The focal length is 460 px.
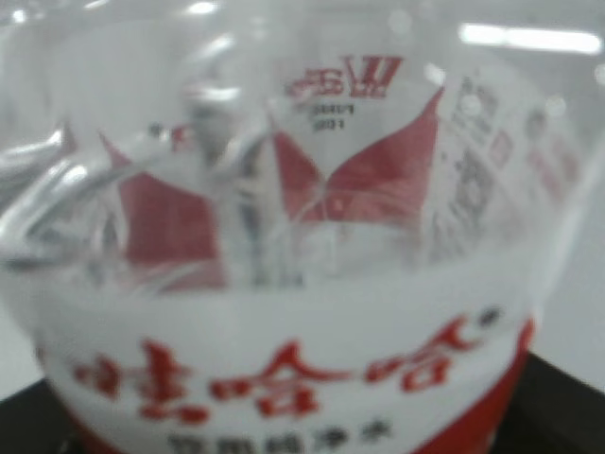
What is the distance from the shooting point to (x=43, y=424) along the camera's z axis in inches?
2.45

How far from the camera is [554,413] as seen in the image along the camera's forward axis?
63mm

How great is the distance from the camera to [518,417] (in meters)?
0.062

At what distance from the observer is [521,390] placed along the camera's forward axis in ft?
0.225

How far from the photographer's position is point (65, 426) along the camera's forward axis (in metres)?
0.061

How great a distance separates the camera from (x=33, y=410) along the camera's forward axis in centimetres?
6.6

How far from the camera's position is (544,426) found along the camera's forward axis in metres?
0.059
